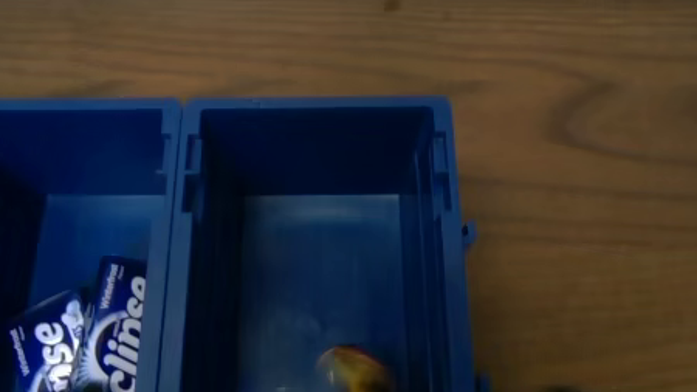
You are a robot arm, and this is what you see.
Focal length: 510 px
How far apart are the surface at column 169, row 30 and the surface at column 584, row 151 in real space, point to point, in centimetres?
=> About 24.4 centimetres, straight-line.
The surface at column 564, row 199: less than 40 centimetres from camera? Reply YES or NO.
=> YES
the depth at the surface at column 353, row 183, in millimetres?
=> I'd say 249 millimetres.
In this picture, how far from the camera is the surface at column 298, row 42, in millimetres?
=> I'd say 298 millimetres.
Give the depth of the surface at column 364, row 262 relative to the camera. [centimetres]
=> Estimated at 24.7 centimetres.
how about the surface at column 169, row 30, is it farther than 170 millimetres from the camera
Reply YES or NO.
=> YES
